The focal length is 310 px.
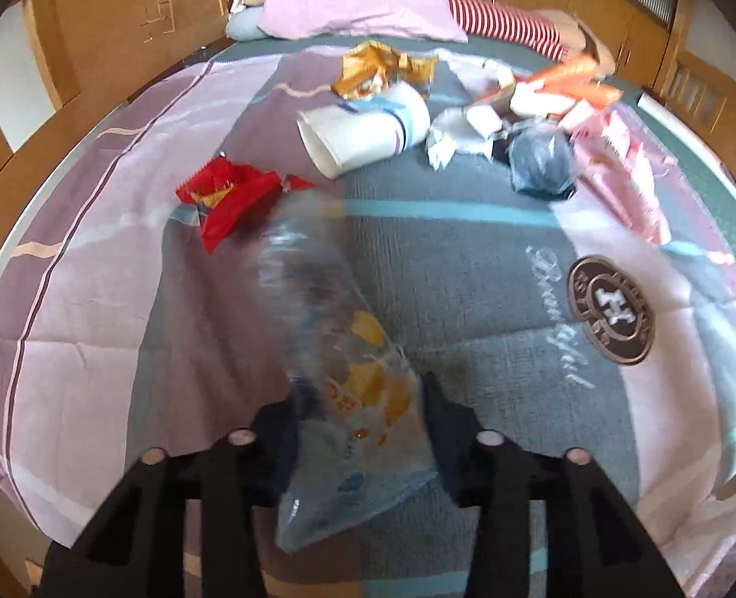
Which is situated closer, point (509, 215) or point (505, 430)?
point (505, 430)

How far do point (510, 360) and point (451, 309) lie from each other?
39 mm

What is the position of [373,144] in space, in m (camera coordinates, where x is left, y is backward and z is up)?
(-0.003, -0.184, 0.101)

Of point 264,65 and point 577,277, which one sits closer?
point 577,277

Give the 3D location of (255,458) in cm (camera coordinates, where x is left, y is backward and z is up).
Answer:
(3.0, -7.0, -4.2)

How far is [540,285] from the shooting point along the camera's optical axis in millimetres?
160

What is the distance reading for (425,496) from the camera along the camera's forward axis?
4.17 inches

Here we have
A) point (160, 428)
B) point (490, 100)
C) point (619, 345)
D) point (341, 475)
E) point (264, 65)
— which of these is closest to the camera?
point (341, 475)

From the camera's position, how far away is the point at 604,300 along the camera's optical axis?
6.09 inches

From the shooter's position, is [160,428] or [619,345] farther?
[619,345]

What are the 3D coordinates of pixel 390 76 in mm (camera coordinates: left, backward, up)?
(-23, -245, 219)

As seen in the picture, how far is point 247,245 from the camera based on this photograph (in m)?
0.169

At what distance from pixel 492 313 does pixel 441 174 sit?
0.378 feet

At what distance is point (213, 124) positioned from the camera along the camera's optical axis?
257 mm

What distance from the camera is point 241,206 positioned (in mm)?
149

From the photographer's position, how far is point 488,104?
0.707ft

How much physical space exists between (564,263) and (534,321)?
0.181ft

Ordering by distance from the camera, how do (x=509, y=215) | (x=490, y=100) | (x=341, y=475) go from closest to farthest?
(x=341, y=475), (x=509, y=215), (x=490, y=100)

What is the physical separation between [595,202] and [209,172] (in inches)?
11.88

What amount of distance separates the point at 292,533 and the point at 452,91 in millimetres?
425

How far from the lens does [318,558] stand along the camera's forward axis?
3.58 inches

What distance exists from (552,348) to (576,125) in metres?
0.200

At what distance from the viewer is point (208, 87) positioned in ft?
1.090
